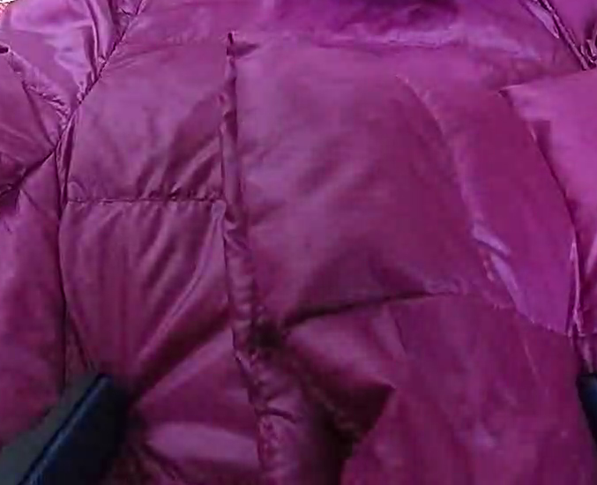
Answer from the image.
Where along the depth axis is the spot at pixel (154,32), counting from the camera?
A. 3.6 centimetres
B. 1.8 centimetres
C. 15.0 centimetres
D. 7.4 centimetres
C. 15.0 centimetres
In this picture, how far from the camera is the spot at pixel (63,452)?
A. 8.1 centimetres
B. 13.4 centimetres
A. 8.1 centimetres
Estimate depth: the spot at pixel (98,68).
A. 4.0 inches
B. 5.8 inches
B. 5.8 inches
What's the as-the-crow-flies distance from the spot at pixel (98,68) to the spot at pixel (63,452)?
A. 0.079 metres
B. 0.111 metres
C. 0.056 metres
B. 0.111 metres
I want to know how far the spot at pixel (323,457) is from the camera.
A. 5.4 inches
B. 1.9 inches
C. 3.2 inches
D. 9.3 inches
C. 3.2 inches
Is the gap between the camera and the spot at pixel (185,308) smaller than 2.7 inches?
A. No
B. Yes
A. No
